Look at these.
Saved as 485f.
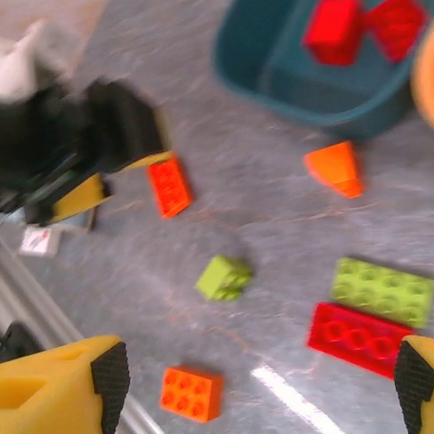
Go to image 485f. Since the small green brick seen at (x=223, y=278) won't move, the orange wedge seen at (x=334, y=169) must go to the left in the image to meet it.
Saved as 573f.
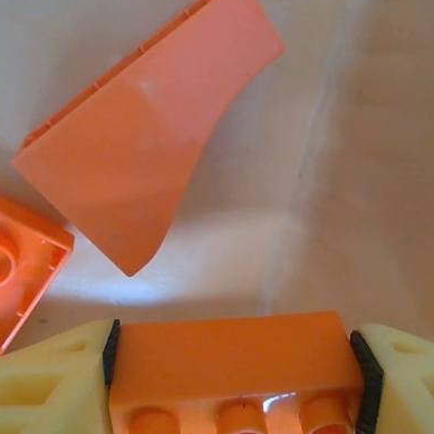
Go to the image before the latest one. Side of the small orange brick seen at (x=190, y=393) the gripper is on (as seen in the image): right
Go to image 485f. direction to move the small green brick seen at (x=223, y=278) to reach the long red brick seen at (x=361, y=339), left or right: right
